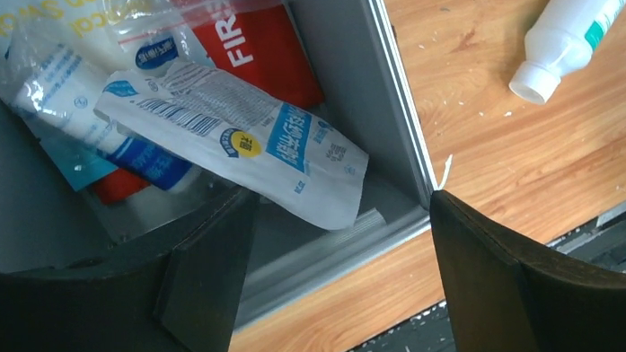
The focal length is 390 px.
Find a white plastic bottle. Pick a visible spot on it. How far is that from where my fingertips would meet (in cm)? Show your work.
Where the fingertips would meet: pixel (341, 193), depth ≈ 14.9 cm
White plastic bottle: pixel (586, 4), depth ≈ 25.9 cm
Forward = object depth - fingertip depth = 25.9 - 14.9 = 11.0 cm
Right of the fingertips ≈ 16.5 cm
Down from the fingertips ≈ -11.4 cm
Total distance = √(forward² + right² + down²) = √(11.0² + 16.5² + (-11.4)²) = 22.9 cm
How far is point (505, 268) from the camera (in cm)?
7.9
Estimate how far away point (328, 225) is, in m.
0.150
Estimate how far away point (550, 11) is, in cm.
27.2
